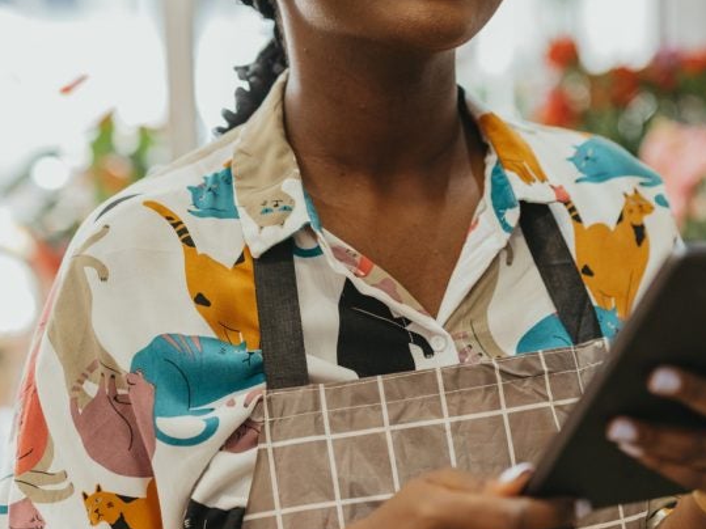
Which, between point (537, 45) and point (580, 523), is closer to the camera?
point (580, 523)

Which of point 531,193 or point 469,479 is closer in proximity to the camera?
point 469,479

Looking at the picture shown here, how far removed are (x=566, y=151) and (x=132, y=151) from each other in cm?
193

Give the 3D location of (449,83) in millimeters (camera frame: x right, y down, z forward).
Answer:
(74, -138, 1099)

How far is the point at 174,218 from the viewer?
1.04 metres

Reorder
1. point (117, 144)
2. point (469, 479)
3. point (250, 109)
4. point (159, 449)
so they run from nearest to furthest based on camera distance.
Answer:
1. point (469, 479)
2. point (159, 449)
3. point (250, 109)
4. point (117, 144)

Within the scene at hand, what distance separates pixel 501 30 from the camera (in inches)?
136

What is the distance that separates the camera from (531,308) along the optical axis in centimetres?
107

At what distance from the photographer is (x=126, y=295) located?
100cm

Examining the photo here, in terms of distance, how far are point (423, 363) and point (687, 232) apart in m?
1.46

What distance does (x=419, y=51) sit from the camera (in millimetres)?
1015

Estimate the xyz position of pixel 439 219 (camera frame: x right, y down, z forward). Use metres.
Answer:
(0.07, -0.03, 1.10)

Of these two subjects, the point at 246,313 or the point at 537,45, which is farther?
the point at 537,45

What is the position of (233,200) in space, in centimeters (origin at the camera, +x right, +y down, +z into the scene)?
(-9, -5, 106)

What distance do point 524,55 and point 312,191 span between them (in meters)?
2.43

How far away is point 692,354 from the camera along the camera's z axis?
77 centimetres

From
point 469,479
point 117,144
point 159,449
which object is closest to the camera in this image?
point 469,479

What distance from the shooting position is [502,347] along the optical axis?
105 cm

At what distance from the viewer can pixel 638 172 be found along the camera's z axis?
3.86 ft

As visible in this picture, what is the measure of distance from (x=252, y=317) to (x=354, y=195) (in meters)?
0.13

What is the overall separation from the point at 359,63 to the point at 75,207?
192cm

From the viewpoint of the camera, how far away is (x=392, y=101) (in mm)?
1074

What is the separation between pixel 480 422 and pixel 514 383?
4 centimetres
